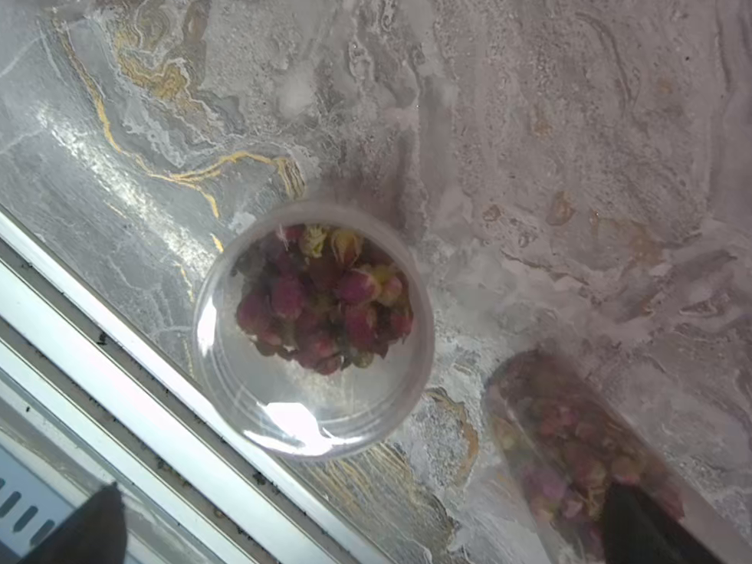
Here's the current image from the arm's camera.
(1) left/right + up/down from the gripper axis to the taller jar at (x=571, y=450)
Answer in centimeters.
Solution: right by 8.0 cm; down by 7.2 cm
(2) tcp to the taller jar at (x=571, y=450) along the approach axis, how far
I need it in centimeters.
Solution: ~7.8 cm
